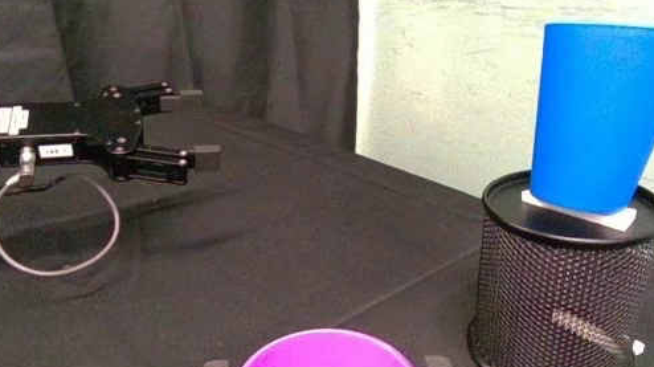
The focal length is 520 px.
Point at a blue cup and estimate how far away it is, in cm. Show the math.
Pixel: (610, 84)
Opposite edges: (606, 212), (624, 26)
Size in pixels = sqrt((624 - 606)^2 + (212 - 26)^2) = 187 px
Physical size: about 8.1 cm
Distance = focal length * physical size / size in pixels = 520 * 8.1 / 187 = 22.5 cm
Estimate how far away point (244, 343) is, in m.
0.324
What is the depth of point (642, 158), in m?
0.228
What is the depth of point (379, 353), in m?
0.166
